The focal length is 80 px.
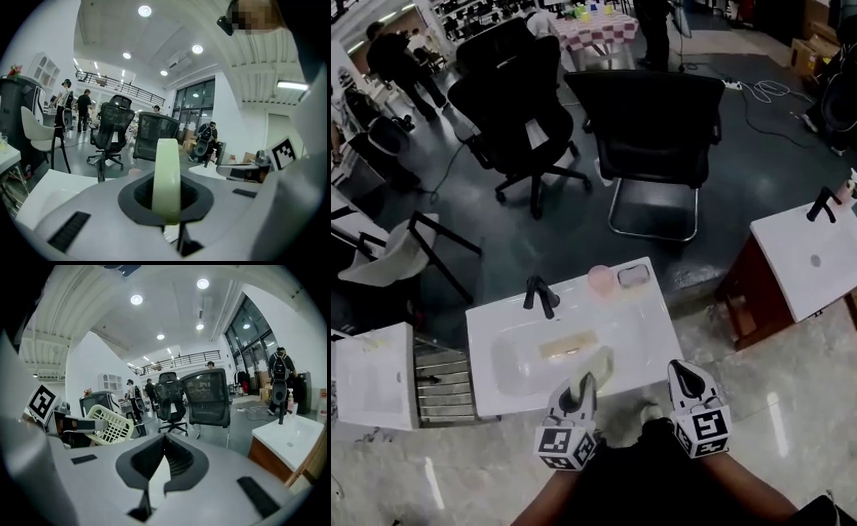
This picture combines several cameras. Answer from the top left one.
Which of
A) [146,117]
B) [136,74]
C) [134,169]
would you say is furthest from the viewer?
[136,74]

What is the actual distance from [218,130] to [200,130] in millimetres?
1421

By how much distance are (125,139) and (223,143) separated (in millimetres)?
2874

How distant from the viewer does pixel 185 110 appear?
212.44 inches

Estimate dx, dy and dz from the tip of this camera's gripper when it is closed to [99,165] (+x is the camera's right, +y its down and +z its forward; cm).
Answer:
(-29.3, 10.2, 16.7)

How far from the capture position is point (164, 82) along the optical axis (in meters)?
6.490

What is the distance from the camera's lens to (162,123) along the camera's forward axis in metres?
0.878

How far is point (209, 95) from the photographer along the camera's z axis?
3.966m

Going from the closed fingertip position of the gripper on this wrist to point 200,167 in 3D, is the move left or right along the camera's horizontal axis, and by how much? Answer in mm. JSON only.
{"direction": "right", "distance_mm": 470}

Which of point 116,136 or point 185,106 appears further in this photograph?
point 185,106

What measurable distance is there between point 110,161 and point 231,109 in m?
4.436

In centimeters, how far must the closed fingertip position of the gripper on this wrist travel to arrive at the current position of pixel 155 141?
87.4

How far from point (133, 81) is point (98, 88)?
2.688 meters

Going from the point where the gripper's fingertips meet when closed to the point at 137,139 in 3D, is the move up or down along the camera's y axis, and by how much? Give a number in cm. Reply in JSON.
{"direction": "down", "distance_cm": 6.4}

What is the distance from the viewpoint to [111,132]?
1010 millimetres

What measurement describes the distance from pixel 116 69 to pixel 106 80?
122.4 cm

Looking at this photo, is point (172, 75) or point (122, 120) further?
point (172, 75)

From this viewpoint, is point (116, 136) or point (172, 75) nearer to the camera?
point (116, 136)

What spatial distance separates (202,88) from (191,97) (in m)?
1.015

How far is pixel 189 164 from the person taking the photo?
218.1 cm

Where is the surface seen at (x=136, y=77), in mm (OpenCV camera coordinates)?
(-2159, -4454, 5522)

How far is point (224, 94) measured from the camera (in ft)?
9.404

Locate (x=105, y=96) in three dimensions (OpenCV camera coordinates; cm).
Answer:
(-414.8, -244.7, 455.2)

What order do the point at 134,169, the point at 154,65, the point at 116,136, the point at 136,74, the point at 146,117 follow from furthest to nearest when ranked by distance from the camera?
1. the point at 136,74
2. the point at 154,65
3. the point at 116,136
4. the point at 146,117
5. the point at 134,169

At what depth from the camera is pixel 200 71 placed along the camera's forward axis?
3789mm

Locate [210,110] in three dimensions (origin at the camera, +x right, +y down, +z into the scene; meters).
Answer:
(2.683, -1.133, 3.879)

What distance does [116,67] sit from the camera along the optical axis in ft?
14.825
